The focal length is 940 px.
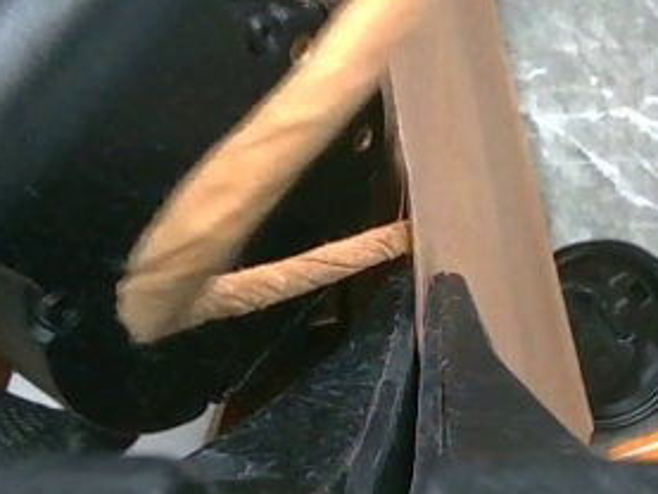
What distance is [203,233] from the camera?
0.100 m

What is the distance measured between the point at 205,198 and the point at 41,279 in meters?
0.018

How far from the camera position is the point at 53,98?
0.087m

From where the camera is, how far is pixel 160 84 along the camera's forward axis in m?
0.093

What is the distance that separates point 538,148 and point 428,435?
1.359ft

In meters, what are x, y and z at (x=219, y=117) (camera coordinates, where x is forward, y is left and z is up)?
(0.104, 0.012, 0.014)

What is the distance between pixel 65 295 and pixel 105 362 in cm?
1.4

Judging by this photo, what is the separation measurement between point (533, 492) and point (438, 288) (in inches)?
3.94

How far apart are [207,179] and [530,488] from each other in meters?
0.071

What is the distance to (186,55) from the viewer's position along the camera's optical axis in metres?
0.095

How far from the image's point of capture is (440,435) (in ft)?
0.277

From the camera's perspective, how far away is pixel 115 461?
0.036m

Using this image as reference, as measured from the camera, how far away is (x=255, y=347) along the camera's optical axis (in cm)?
12.3

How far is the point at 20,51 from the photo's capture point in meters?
0.085

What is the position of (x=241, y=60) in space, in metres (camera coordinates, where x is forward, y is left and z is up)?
(0.102, 0.009, 0.020)

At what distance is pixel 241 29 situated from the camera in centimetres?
10.0

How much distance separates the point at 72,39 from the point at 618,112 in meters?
0.444

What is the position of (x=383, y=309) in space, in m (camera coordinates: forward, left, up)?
(0.125, -0.007, -0.008)
